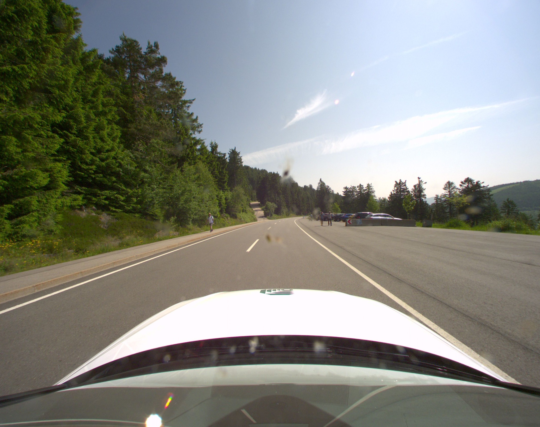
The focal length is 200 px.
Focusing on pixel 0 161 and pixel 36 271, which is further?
pixel 0 161

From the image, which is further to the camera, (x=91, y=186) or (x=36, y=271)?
(x=91, y=186)

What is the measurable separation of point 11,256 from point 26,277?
11.2ft

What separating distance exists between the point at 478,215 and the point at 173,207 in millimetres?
92529

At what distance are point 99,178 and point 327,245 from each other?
15.0m

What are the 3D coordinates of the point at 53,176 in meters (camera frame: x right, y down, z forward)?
(-10.89, -1.74, 9.99)

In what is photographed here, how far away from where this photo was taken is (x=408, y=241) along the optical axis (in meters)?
10.3

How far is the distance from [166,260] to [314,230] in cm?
1309

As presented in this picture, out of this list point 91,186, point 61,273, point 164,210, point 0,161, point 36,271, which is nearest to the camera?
point 61,273

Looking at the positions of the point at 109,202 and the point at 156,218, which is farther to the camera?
the point at 156,218

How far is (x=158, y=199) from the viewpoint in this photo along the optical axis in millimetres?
16877

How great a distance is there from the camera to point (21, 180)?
7.85 meters

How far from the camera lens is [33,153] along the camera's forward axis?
27.8 feet

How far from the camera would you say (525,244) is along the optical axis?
879cm

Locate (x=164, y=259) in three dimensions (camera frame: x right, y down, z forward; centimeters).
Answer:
(-393, 165, 723)

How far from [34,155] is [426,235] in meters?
20.2

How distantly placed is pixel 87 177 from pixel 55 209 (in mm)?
4477

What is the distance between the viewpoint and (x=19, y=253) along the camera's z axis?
7.25 m

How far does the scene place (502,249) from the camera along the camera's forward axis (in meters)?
7.83

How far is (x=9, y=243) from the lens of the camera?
719 centimetres

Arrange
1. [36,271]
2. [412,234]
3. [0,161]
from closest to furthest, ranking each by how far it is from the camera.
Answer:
1. [36,271]
2. [0,161]
3. [412,234]

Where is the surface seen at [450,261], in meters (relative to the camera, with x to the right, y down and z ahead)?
(5.40, 1.47, 6.18)

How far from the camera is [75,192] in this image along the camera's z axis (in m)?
12.5
